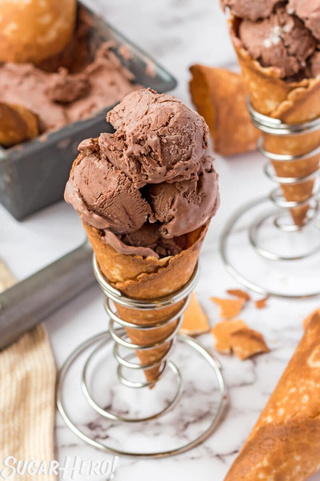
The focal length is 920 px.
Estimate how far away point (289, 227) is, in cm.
65.2
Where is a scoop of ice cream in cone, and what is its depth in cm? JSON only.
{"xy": [146, 204], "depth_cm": 44.8}
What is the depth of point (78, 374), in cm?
56.9
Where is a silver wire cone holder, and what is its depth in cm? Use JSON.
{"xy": [129, 362], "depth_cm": 52.5}
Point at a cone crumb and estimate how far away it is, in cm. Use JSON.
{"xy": [194, 319], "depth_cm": 59.3}
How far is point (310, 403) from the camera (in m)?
0.498
